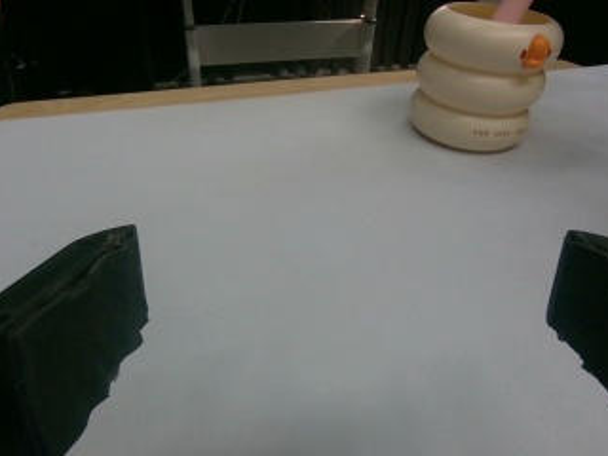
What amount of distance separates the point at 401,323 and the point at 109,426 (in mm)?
131

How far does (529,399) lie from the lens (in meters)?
0.17

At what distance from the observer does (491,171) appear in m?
0.32

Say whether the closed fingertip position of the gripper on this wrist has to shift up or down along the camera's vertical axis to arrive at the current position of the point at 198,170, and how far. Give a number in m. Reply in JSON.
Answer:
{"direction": "up", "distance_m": 0.050}

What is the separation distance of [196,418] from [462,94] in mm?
286

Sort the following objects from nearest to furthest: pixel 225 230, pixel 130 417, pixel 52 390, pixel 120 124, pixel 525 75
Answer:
pixel 52 390
pixel 130 417
pixel 225 230
pixel 525 75
pixel 120 124

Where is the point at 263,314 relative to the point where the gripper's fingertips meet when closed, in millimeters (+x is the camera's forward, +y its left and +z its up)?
(86, 30, -34)

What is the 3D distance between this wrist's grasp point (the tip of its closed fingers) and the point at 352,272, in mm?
113

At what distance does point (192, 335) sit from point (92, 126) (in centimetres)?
24.6

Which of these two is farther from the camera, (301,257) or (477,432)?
(301,257)

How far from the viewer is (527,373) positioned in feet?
0.59

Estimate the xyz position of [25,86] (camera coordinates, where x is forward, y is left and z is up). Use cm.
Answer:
(134.9, 91.1, 46.4)

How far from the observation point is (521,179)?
312 mm

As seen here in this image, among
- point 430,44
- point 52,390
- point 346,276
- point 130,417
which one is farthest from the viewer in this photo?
point 430,44

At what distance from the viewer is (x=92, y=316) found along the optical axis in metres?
0.07

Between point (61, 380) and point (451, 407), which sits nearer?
point (61, 380)

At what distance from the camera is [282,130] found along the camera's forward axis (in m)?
0.36

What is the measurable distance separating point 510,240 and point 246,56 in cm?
165.8

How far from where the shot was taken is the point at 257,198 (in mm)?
275

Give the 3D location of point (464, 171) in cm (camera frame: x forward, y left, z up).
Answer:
(31.8, -12.4, 4.3)

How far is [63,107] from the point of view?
42.1 centimetres

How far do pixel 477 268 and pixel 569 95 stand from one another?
0.36 metres

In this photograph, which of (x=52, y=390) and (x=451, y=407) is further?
(x=451, y=407)

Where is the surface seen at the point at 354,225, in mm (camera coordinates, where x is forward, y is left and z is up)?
(258, -31, 2)

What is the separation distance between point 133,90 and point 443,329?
1685mm

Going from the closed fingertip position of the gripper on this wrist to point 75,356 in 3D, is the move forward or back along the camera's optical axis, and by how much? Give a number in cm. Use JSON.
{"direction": "back", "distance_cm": 4.6}

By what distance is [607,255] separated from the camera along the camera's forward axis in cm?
7.4
